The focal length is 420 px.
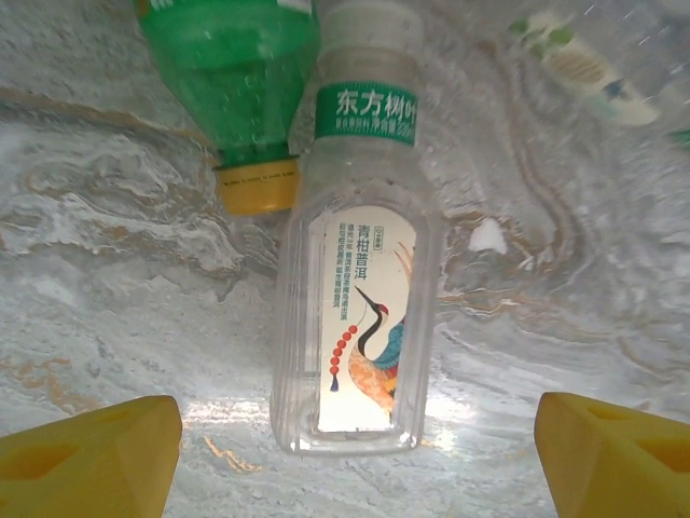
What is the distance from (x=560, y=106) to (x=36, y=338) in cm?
26.8

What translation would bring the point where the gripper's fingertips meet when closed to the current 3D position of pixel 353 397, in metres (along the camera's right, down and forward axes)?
(0.000, 0.013, 0.053)

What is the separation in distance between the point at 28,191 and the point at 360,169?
138 millimetres

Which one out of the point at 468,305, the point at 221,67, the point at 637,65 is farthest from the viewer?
the point at 468,305

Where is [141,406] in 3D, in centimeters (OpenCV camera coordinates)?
(-4.1, 2.9, 8.3)

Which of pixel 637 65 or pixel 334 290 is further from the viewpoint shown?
pixel 637 65

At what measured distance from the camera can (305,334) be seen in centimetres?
14.2

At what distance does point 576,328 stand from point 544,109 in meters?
0.120

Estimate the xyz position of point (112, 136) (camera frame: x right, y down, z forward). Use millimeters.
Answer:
(-99, -51, 174)

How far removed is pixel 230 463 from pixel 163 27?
0.615ft

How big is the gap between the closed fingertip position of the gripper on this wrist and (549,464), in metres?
0.041

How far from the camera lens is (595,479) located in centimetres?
7.1

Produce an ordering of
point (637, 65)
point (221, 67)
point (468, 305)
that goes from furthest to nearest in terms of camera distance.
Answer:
point (468, 305) → point (637, 65) → point (221, 67)

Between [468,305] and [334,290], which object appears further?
[468,305]

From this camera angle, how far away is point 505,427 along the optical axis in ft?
0.772

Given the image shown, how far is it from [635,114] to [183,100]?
0.611 ft

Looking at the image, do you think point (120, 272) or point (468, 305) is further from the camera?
point (468, 305)

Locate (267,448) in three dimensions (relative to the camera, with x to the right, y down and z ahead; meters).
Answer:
(-0.041, 0.094, 0.209)

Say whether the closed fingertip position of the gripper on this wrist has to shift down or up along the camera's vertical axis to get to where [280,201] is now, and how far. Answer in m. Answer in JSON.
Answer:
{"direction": "up", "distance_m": 0.056}

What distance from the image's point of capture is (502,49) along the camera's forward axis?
0.664 feet

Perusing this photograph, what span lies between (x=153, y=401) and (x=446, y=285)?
158mm

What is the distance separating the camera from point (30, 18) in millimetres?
162

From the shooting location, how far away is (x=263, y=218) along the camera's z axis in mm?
192

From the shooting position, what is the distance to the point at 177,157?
0.591 ft

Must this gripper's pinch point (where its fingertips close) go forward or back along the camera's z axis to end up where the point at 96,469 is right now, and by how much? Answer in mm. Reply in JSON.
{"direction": "back", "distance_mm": 28}

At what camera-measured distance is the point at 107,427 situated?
7.4cm

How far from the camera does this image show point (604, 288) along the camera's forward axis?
235mm
